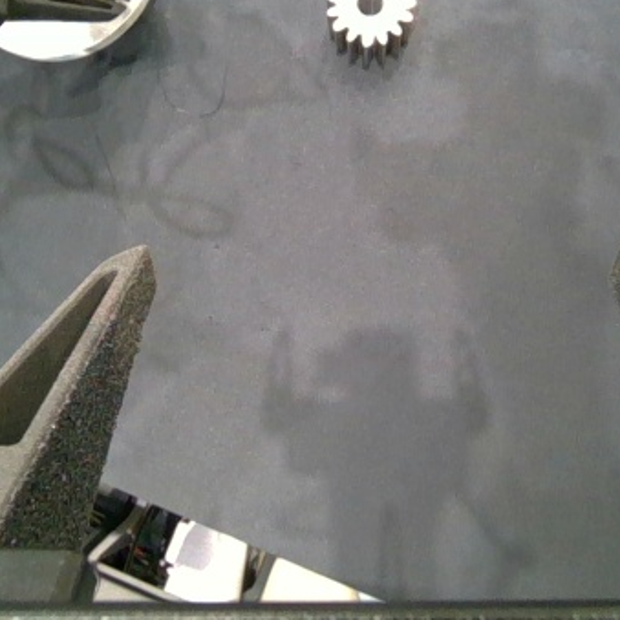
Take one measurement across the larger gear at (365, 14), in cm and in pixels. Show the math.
Physical size ~ 4.8 cm
Edge pixels: (328, 14), (414, 14)
Size in the image = 414 - 328 = 86 px
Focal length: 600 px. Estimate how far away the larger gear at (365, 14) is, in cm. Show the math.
Depth = focal length * physical size / size in the image = 600 * 4.8 / 86 = 33.5 cm
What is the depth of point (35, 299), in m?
0.37
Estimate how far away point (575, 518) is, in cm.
34.2
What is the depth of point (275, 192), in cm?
36.3
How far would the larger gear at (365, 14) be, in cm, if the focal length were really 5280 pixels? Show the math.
Depth = focal length * physical size / size in the image = 5280 * 4.8 / 86 = 294.7 cm
